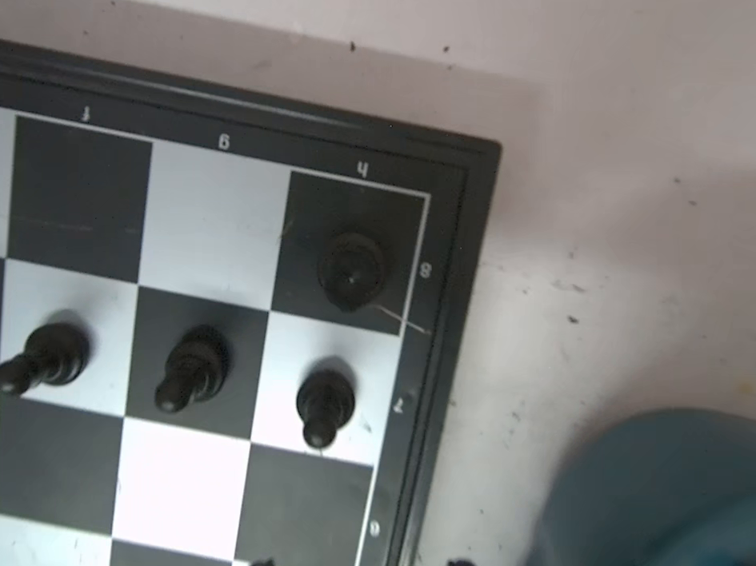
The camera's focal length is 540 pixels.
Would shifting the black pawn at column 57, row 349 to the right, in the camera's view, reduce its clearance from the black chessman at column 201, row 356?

yes

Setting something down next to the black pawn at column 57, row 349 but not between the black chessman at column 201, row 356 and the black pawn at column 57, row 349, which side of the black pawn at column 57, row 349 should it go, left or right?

left

